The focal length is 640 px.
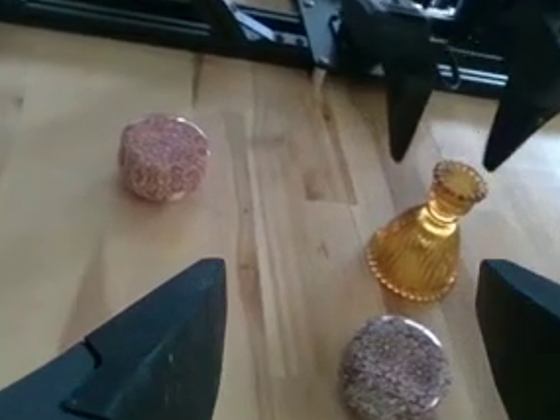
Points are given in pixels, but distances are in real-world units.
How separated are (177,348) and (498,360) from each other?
50mm

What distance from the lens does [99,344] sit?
0.08m

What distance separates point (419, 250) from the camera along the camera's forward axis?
1.478ft

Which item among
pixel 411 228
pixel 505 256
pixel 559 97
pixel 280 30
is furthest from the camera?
pixel 280 30

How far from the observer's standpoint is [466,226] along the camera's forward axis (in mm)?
528

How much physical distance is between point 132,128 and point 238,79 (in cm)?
16.8

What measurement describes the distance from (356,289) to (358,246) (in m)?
0.04

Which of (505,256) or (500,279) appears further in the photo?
(505,256)

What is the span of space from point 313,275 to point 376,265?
50 millimetres

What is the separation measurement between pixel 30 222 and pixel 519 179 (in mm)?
427

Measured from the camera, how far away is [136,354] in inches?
2.84

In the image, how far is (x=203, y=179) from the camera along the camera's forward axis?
0.49 m

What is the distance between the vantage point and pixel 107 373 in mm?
68

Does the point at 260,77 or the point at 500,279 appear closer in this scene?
the point at 500,279

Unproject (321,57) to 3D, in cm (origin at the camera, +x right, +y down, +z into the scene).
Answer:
(4.0, -14.7, 60.7)

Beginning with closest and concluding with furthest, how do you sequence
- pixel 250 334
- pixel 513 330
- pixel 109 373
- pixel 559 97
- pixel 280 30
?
pixel 109 373, pixel 513 330, pixel 559 97, pixel 250 334, pixel 280 30

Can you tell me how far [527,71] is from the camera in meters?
0.33

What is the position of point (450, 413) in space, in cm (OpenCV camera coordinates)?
(10.7, 12.7, 40.2)

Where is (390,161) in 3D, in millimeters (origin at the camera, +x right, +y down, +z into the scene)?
(98, -43, 560)

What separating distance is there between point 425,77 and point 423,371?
6.63 inches

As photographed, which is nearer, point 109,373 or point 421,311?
point 109,373

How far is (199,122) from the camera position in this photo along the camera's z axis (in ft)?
1.75

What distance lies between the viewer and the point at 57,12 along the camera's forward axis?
561mm
